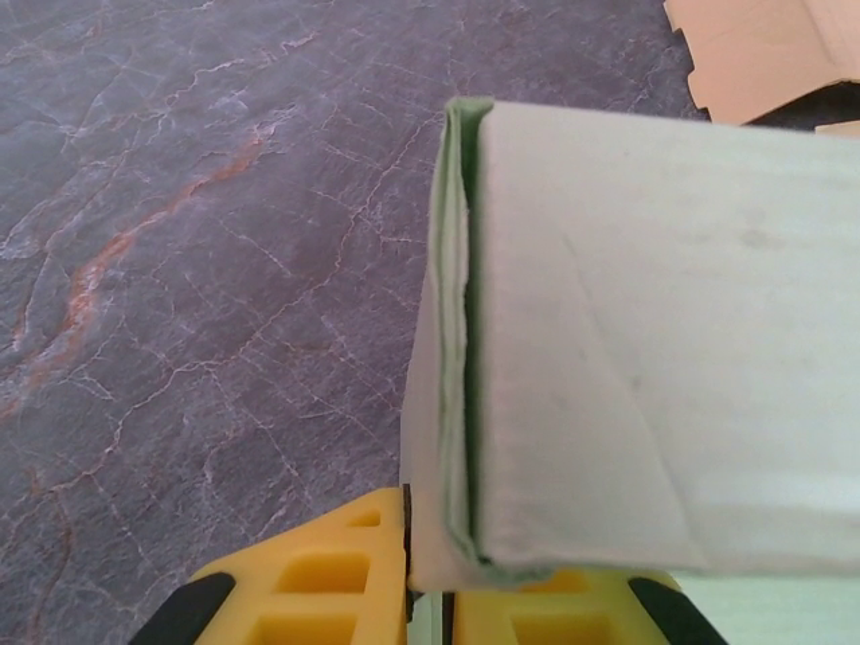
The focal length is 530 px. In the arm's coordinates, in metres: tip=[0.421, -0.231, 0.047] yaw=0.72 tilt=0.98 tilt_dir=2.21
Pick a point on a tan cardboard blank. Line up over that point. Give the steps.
Tan cardboard blank: pixel (762, 54)
Where the gripper would land: (430, 519)
Offset right in the image ~ 0.124 m
Offset up in the image ~ 0.164 m
Image right, in the arm's axes = (cos(yaw), sin(yaw)) = (cos(0.72), sin(0.72)) = (0.752, 0.659)
Image up, in the arm's axes = (-sin(yaw), cos(yaw)) = (-0.659, 0.752)
Move = offset right * image right + offset up * image up = 0.124 * (0.752, 0.659) + 0.164 * (-0.659, 0.752) = (-0.015, 0.205) m
Goal = tip + move = (0.421, -0.231) + (-0.015, 0.205) = (0.406, -0.026) m
Length of the move = sqrt((-0.015)**2 + 0.205**2) = 0.206 m
Lined up before moving (within 0.02 m)? 0.206 >= 0.02, so no
